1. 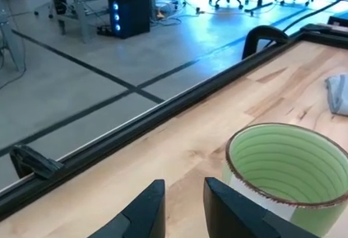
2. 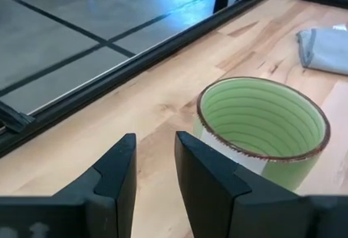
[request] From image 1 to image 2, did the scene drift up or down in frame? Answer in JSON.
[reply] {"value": "up"}
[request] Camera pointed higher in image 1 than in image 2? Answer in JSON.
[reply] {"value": "yes"}
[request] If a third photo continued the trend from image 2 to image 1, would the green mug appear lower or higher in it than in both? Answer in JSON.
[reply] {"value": "lower"}
